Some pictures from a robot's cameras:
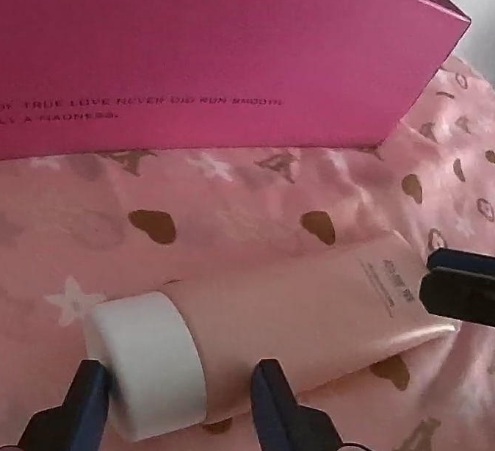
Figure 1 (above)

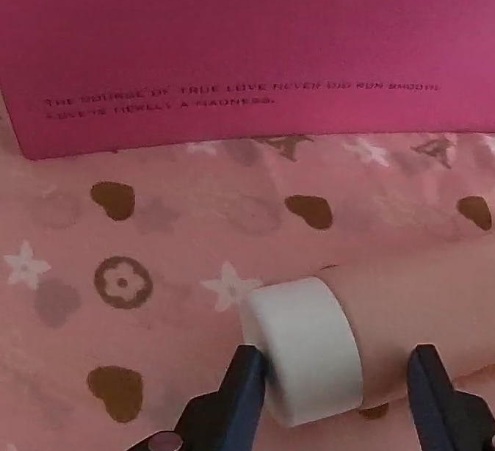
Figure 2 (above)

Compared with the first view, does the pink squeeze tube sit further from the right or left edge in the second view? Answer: left
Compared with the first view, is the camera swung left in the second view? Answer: yes
